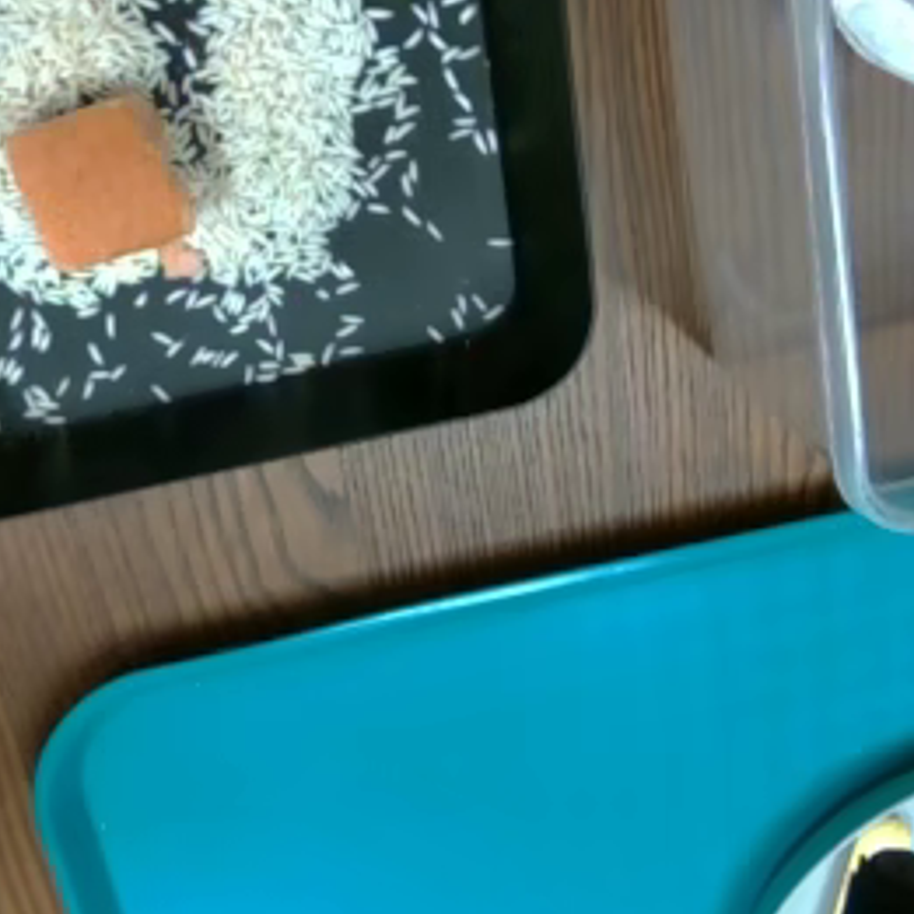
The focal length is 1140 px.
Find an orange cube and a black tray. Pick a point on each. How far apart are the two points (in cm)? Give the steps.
Orange cube: pixel (110, 208), depth ≈ 28.4 cm
Black tray: pixel (421, 383), depth ≈ 32.9 cm
Offset across the image ≈ 9.1 cm
Depth offset = 32.9 - 28.4 = 4.5 cm
Total distance = √(offset across the image² + depth offset²) = √(9.1² + 4.5²) = 10.2 cm
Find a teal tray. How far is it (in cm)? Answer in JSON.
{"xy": [421, 824], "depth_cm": 39.4}
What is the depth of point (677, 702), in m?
0.386
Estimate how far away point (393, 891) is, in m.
0.402
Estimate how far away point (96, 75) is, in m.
0.294
